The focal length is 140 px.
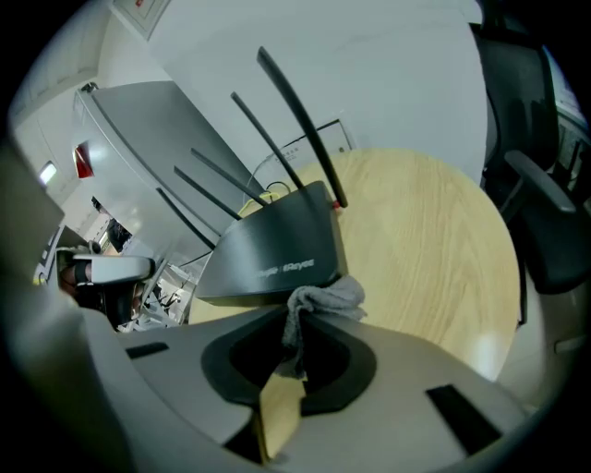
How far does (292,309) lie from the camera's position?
0.335 ft

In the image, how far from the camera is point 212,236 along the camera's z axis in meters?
0.466

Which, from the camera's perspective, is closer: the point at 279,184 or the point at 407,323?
the point at 407,323

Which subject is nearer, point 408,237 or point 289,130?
point 408,237

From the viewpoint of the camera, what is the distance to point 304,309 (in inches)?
4.02

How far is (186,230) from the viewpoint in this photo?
422 millimetres

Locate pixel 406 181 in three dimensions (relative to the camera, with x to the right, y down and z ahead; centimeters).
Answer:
(17.3, -8.3, 17.5)

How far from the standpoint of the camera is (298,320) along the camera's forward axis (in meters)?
0.102

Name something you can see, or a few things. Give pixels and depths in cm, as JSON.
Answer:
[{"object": "crumpled grey cloth", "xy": [325, 300], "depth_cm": 10.1}]

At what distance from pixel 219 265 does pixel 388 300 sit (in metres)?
0.243

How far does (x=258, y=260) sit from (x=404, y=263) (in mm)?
164

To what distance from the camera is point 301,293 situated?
105 mm

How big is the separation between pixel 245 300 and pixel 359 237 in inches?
6.37

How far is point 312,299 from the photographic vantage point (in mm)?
103

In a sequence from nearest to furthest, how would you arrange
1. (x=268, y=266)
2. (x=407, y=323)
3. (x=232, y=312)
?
(x=407, y=323) → (x=268, y=266) → (x=232, y=312)

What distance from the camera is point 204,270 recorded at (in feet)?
0.794

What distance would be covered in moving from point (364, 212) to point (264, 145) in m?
0.462

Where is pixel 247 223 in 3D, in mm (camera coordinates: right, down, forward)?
(-92, -23, 260)
